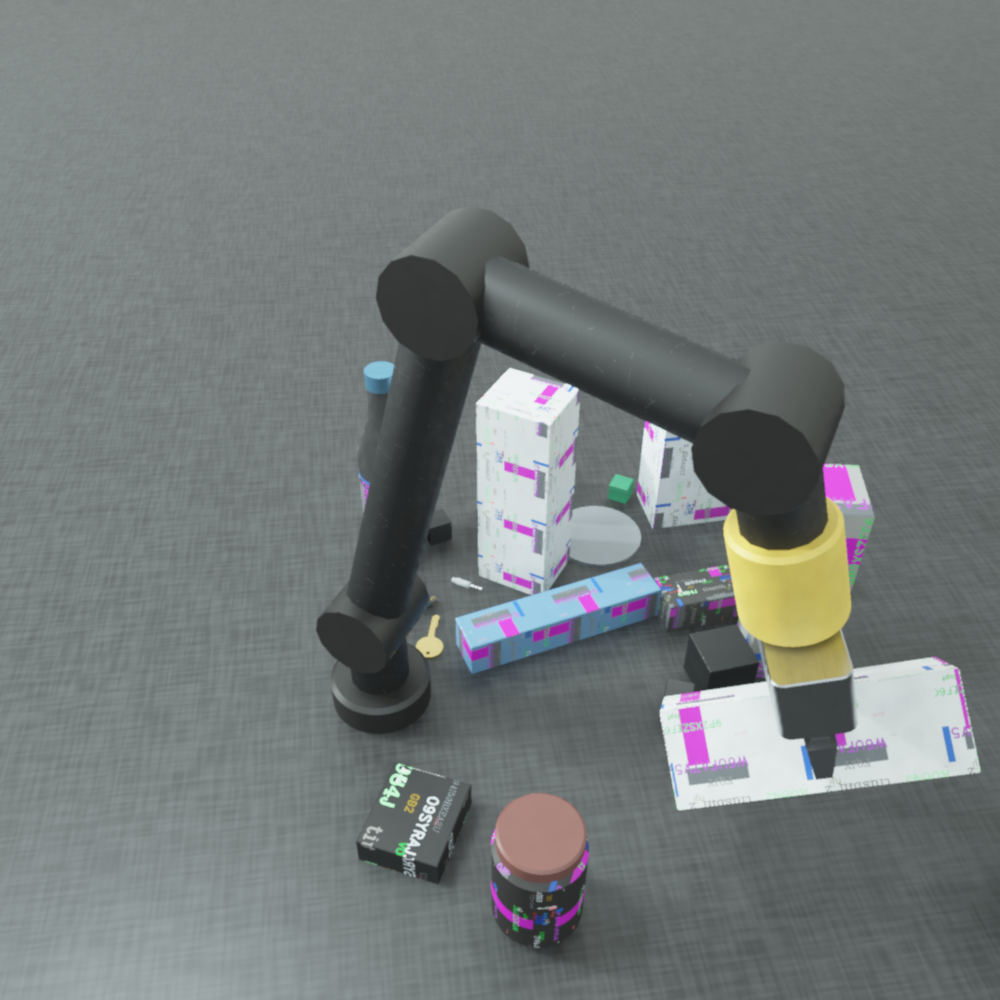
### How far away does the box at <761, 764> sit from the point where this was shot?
around 701 millimetres

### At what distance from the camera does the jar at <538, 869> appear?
around 696 millimetres

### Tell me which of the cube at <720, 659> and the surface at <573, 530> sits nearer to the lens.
the cube at <720, 659>

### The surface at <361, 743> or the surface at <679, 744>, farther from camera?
the surface at <361, 743>

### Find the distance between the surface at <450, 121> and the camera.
around 2095 millimetres

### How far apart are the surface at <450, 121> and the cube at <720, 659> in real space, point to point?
around 1529 millimetres

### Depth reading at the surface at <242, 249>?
around 1645 millimetres

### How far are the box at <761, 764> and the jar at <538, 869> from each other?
around 170 millimetres

